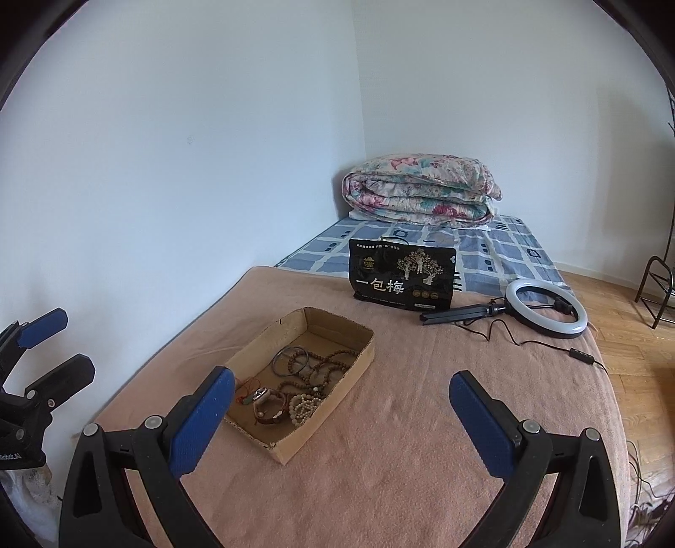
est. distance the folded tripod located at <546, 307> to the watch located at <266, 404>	676 mm
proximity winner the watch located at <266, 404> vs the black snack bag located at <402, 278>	the watch
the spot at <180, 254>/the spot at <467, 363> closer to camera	the spot at <467, 363>
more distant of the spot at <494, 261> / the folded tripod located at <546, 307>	the spot at <494, 261>
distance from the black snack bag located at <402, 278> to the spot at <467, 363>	224 mm
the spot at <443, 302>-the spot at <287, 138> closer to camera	the spot at <443, 302>
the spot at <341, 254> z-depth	888 mm
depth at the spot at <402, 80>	1143 mm
